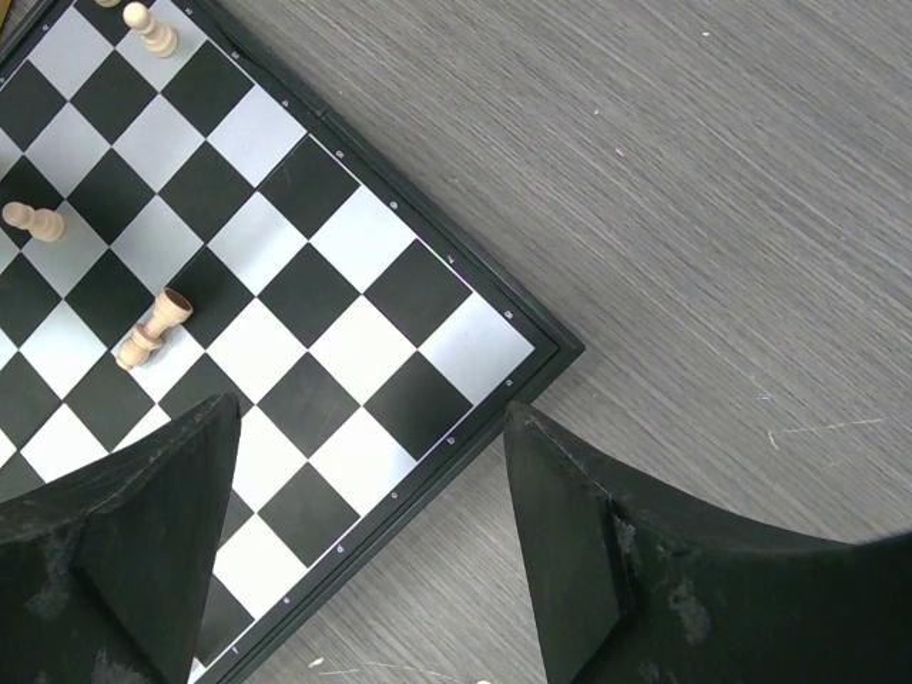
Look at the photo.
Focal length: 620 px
Query: Taking the gripper as zero, is the toppled pawn at [173, 307]'s sideways error toward the camera's right or left?
Result: left
Query: Of the two upright gridlines in a rule-of-thirds overlay, which one, left or right, is more distant from the toppled pawn at [173, 307]?
Result: right
